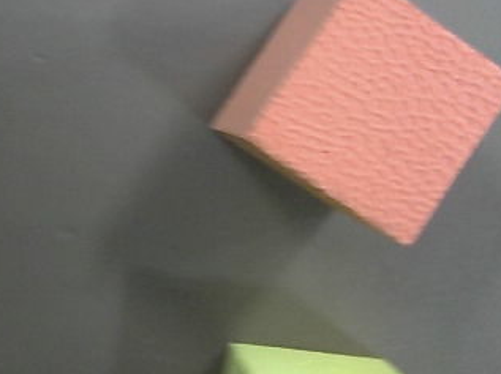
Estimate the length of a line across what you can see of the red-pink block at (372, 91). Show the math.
True size ≈ 6.3 cm
Edge pixels: (309, 188), (424, 13)
Size in the image = √((424 − 309)² + (188 − 13)²) = 209 px
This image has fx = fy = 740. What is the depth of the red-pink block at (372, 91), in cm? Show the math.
Depth = focal length × true size / size in the image = 740 × 6.3 / 209 = 22.3 cm
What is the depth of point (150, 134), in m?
0.276
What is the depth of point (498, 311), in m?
0.291
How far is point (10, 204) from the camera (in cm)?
27.2
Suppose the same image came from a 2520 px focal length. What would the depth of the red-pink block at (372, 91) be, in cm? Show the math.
Depth = focal length × true size / size in the image = 2520 × 6.3 / 209 = 76.0 cm
